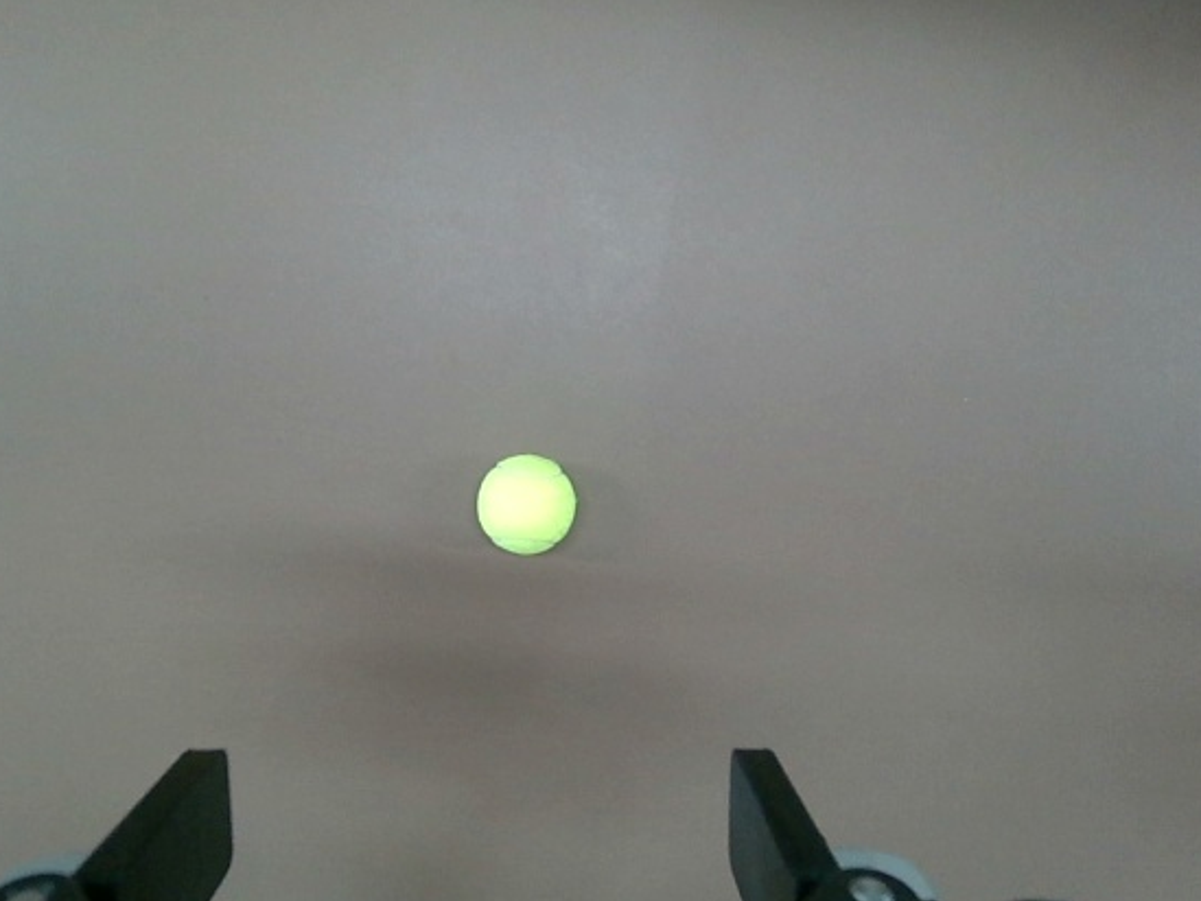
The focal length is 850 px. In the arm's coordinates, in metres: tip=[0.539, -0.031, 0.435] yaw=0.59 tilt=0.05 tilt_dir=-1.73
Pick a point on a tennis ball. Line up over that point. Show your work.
Tennis ball: at (526, 504)
Going straight down, the gripper lands at: (540, 463)
Gap right in the picture ≈ -0.009 m
Gap up in the picture ≈ -0.025 m
Picture right, in the arm's axes = (cos(yaw), sin(yaw)) = (cos(0.59), sin(0.59)) = (0.831, 0.556)
Picture up, in the arm's axes = (-sin(yaw), cos(yaw)) = (-0.556, 0.831)
Move = gap right · picture right + gap up · picture up = -0.009 · (0.831, 0.556) + (-0.025) · (-0.556, 0.831) = (0.006, -0.026) m
Goal = tip + move = (0.539, -0.031) + (0.006, -0.026) = (0.545, -0.057) m
Distance to move = √(0.006² + (-0.026)²) = 0.027 m
Already lined up (within 0.02 m)? 0.027 ≥ 0.02, so no
